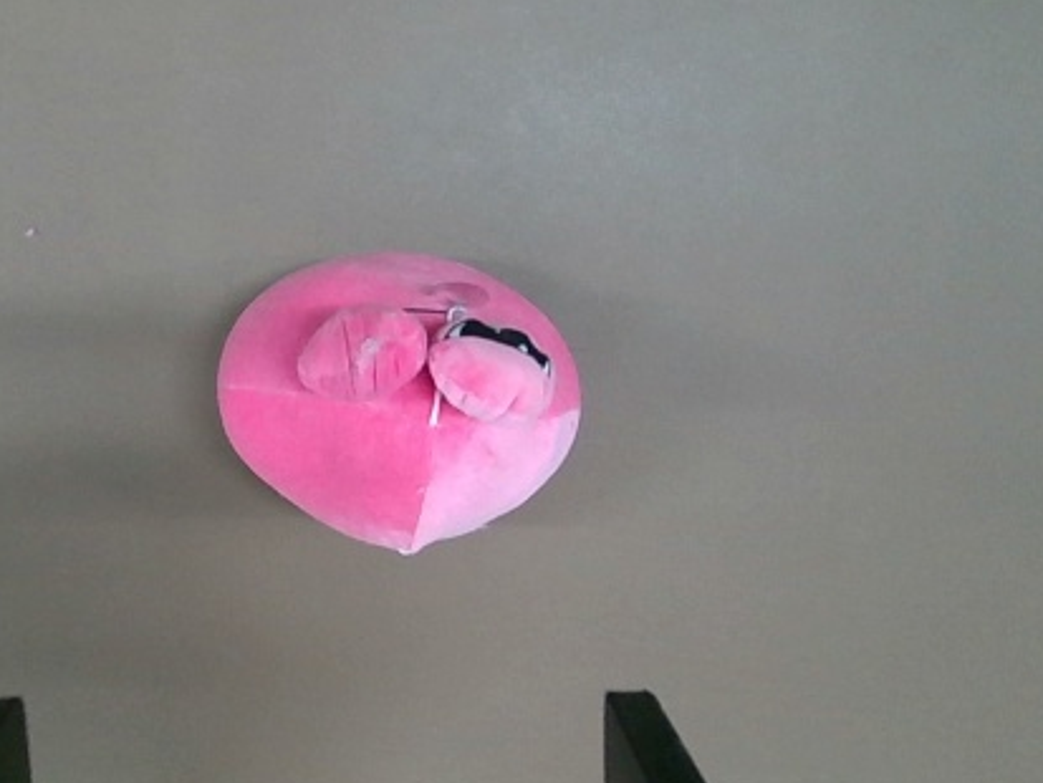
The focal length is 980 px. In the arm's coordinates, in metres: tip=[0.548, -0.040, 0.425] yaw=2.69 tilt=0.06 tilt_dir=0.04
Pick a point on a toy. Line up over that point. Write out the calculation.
Toy: at (402, 400)
Going straight down, the gripper lands at: (383, 407)
Error right in the image ≈ 0.009 m
Error up in the image ≈ 0.003 m
Image right, in the arm's axes = (cos(yaw), sin(yaw)) = (cos(2.69), sin(2.69)) = (-0.900, 0.436)
Image up, in the arm's axes = (-sin(yaw), cos(yaw)) = (-0.436, -0.900)
Move = error right × image right + error up × image up = 0.009 × (-0.900, 0.436) + 0.003 × (-0.436, -0.900) = (-0.009, 0.001) m
Goal = tip + move = (0.548, -0.040) + (-0.009, 0.001) = (0.539, -0.039) m
Length of the move = √((-0.009)² + 0.001²) = 0.009 m
Lined up to begin with (within 0.02 m)? 0.009 < 0.02, so yes
